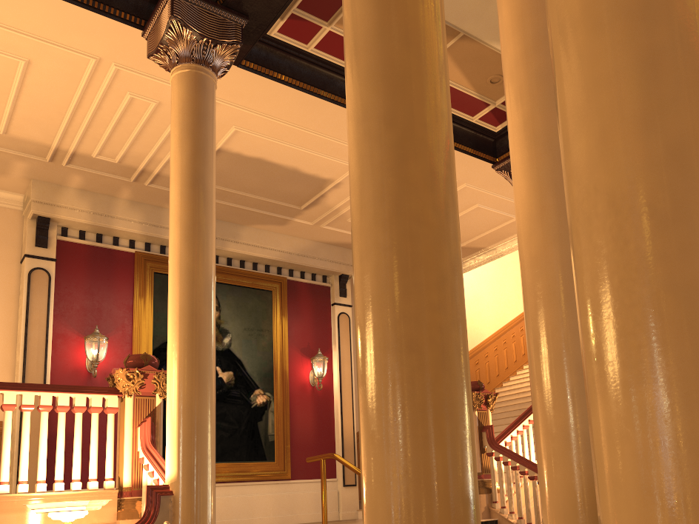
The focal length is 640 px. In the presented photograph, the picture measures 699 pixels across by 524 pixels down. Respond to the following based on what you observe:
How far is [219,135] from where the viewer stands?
27.3 feet

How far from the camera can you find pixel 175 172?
5318mm

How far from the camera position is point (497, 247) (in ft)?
39.5

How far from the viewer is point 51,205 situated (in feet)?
30.2

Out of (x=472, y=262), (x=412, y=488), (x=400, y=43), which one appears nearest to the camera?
(x=412, y=488)

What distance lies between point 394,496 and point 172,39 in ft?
15.9

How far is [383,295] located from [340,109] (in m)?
6.28

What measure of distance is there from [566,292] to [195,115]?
390cm

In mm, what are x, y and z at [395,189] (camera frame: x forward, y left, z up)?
(1992, -136, 211)

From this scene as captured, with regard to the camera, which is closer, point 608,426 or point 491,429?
point 608,426

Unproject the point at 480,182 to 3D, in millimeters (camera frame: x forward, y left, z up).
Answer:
(9667, -1916, 1148)

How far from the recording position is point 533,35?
2770 millimetres

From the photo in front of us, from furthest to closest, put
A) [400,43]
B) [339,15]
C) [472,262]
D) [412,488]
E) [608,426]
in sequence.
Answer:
[472,262]
[339,15]
[400,43]
[412,488]
[608,426]

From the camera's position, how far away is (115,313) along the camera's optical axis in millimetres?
9558

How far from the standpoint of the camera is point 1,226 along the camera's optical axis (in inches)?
368

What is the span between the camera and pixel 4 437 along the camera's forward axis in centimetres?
512

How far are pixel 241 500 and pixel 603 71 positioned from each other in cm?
939

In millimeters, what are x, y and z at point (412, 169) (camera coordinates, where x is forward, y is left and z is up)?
(2012, -189, 274)

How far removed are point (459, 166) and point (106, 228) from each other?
5056 millimetres

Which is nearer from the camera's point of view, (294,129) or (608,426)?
(608,426)

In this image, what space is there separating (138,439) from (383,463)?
14.5ft

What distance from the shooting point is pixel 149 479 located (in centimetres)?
529

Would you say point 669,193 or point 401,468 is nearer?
point 669,193
